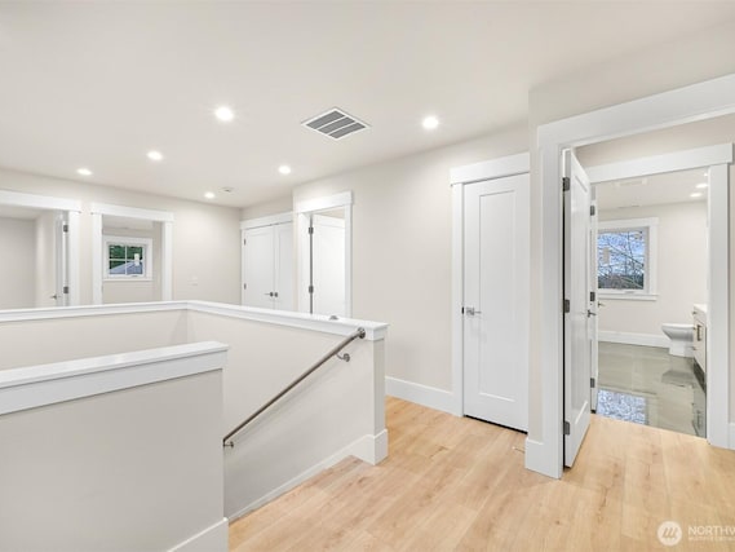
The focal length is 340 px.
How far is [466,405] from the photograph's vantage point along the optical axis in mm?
3104

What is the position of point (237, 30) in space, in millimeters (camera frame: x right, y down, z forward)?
(-670, -1258, 1735)

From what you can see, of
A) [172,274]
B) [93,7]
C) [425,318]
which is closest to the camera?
[93,7]

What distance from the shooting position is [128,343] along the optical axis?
3.64 metres

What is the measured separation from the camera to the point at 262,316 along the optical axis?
3.09m

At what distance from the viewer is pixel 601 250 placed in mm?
6717

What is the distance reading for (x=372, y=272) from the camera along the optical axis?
3.88m

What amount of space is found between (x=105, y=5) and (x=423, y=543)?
9.56 ft

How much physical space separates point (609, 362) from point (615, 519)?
3968 mm

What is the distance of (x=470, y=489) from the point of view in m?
2.03

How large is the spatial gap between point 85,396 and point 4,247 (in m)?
8.19

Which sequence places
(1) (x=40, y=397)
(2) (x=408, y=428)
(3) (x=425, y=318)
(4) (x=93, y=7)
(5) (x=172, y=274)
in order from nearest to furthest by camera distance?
(1) (x=40, y=397)
(4) (x=93, y=7)
(2) (x=408, y=428)
(3) (x=425, y=318)
(5) (x=172, y=274)

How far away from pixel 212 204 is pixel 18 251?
14.6 ft

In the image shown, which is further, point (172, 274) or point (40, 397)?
point (172, 274)

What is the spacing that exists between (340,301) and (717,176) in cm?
406

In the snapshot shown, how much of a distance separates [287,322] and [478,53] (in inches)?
91.2

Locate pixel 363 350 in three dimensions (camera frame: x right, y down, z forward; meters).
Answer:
(-0.03, 0.52, 2.37)

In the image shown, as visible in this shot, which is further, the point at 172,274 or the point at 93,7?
the point at 172,274

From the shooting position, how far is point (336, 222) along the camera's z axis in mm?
5041

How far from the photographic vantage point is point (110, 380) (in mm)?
1281

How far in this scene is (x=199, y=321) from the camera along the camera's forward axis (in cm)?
387

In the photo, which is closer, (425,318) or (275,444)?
(275,444)

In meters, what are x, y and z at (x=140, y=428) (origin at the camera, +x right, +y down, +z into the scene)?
(-0.92, 0.61, 1.36)
